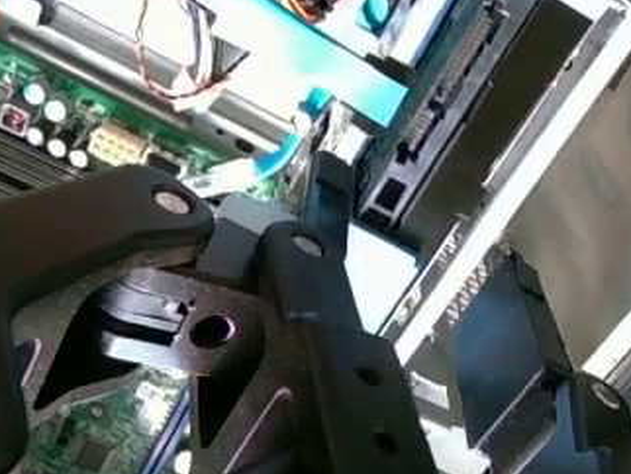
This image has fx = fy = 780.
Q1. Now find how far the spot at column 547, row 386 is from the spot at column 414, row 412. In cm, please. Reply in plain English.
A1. They're about 4.7 centimetres apart.

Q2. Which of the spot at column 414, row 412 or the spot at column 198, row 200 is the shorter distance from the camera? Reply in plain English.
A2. The spot at column 414, row 412 is in front.

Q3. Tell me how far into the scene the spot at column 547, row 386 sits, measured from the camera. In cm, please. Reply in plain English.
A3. The spot at column 547, row 386 sits about 12.5 centimetres away.

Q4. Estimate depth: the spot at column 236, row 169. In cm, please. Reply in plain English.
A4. Its depth is about 27.3 centimetres.

